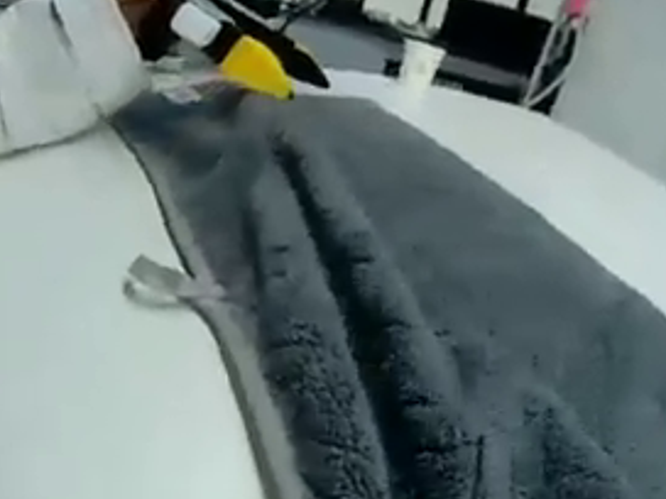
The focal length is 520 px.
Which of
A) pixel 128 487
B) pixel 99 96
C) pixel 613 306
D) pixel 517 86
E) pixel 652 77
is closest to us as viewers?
pixel 128 487

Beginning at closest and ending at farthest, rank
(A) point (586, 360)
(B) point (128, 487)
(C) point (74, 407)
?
(B) point (128, 487)
(C) point (74, 407)
(A) point (586, 360)

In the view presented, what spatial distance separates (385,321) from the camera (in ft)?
0.680

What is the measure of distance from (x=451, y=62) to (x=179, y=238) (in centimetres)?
265.2

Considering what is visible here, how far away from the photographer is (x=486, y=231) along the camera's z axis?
1.137ft

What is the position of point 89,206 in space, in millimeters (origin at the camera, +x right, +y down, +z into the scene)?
(-137, -32, 275)

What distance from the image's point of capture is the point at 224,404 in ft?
0.545

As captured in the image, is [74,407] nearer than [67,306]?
Yes

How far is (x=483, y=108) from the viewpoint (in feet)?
3.021

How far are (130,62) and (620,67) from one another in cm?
281.1

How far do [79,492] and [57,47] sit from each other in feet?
1.042

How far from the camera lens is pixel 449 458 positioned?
0.495 feet

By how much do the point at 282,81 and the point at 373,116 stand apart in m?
0.269

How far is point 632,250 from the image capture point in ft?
1.450

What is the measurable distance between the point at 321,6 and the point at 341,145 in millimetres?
3056

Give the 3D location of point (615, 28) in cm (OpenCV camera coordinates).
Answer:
(147.8, -133.6, 237.5)

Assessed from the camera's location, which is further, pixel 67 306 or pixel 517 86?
pixel 517 86

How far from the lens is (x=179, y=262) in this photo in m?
0.238

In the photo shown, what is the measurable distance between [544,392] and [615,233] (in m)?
0.342

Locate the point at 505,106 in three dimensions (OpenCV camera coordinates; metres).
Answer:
(0.374, -0.340, 1.098)

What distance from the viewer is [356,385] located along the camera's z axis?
174 millimetres

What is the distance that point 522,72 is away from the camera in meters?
2.888
